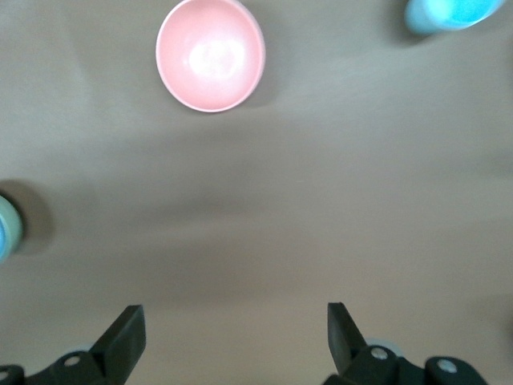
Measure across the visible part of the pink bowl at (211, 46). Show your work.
True span ≈ 14.0 cm
Edges: (156, 56), (264, 56)
Span in pixels = 264 - 156 = 108 px
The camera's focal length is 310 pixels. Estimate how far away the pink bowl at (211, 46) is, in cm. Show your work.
Distance from the camera = focal length · true span / span in pixels = 310 · 14.0 / 108 = 40.2 cm
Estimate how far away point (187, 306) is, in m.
0.56
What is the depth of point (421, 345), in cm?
54.7
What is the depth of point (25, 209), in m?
0.53
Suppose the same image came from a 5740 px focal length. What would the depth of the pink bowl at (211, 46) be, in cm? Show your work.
Distance from the camera = focal length · true span / span in pixels = 5740 · 14.0 / 108 = 744.1 cm
